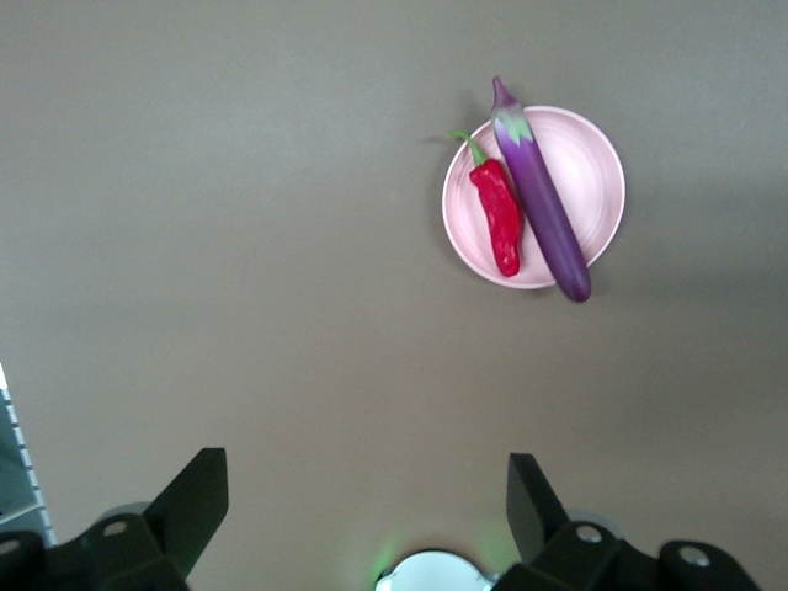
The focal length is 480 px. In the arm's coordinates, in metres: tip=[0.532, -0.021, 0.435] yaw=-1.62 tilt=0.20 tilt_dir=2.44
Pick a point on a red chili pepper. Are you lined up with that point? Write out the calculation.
Red chili pepper: pixel (499, 202)
Where the gripper would land: (433, 263)
Gap right in the image ~ 0.073 m
Gap up in the image ~ 0.076 m
Image right, in the arm's axes = (cos(yaw), sin(yaw)) = (cos(-1.62), sin(-1.62)) = (-0.049, -0.999)
Image up, in the arm's axes = (-sin(yaw), cos(yaw)) = (0.999, -0.049)
Move = gap right * image right + gap up * image up = 0.073 * (-0.049, -0.999) + 0.076 * (0.999, -0.049) = (0.072, -0.077) m
New position = tip + move = (0.532, -0.021) + (0.072, -0.077) = (0.604, -0.098) m
Distance to move = sqrt(0.072**2 + (-0.077)**2) = 0.105 m
Lined up (within 0.02 m)? 0.105 >= 0.02, so no
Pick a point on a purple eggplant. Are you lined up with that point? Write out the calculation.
Purple eggplant: pixel (546, 214)
Where the gripper would land: (433, 263)
Gap right in the image ~ 0.121 m
Gap up in the image ~ 0.063 m
Image right, in the arm's axes = (cos(yaw), sin(yaw)) = (cos(-1.62), sin(-1.62)) = (-0.049, -0.999)
Image up, in the arm's axes = (-sin(yaw), cos(yaw)) = (0.999, -0.049)
Move = gap right * image right + gap up * image up = 0.121 * (-0.049, -0.999) + 0.063 * (0.999, -0.049) = (0.057, -0.124) m
New position = tip + move = (0.532, -0.021) + (0.057, -0.124) = (0.589, -0.145) m
Distance to move = sqrt(0.057**2 + (-0.124)**2) = 0.136 m
Lined up (within 0.02 m)? 0.136 >= 0.02, so no
